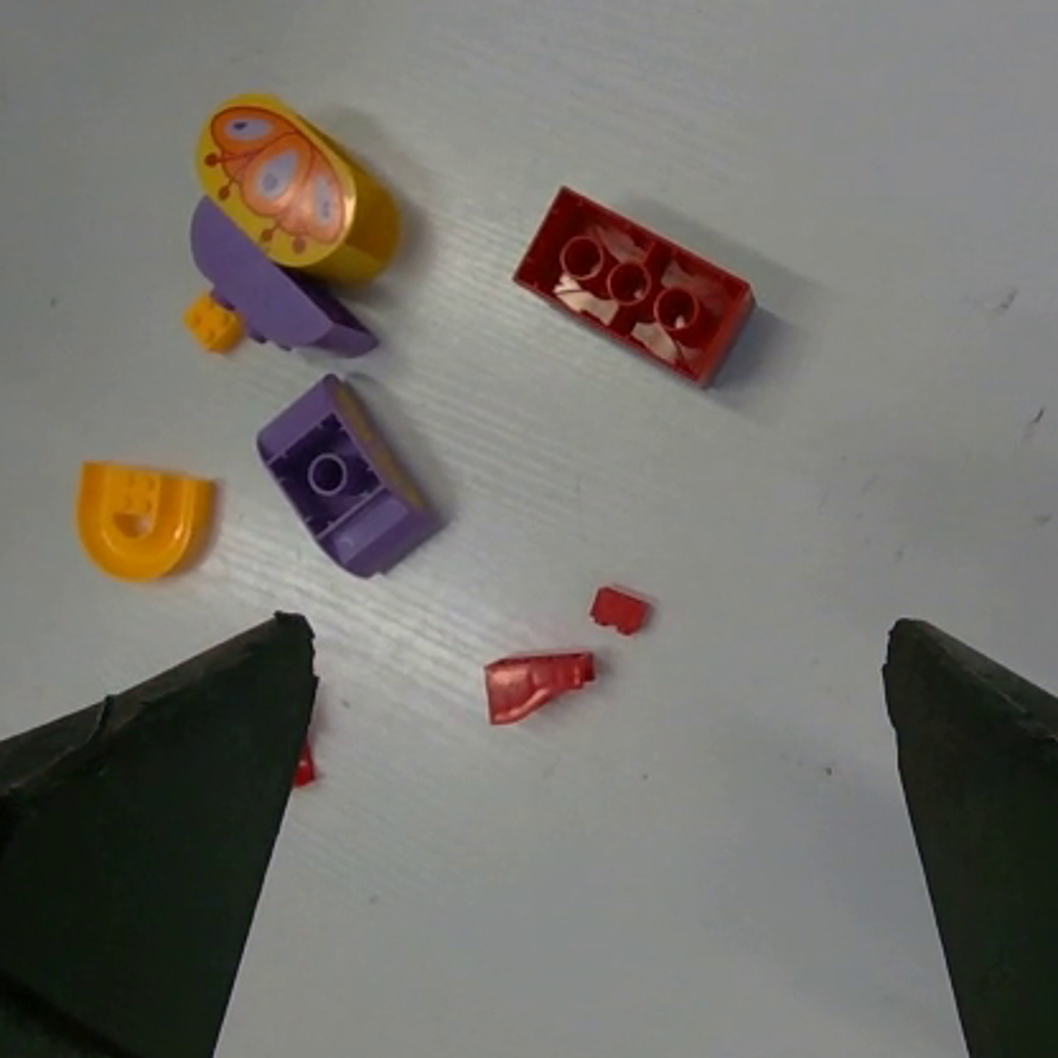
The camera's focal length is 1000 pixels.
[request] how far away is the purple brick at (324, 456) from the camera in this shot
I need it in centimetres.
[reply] 31.9 cm
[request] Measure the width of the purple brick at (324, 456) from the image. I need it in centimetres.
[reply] 3.5 cm
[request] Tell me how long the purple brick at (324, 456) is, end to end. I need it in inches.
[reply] 2.4 in
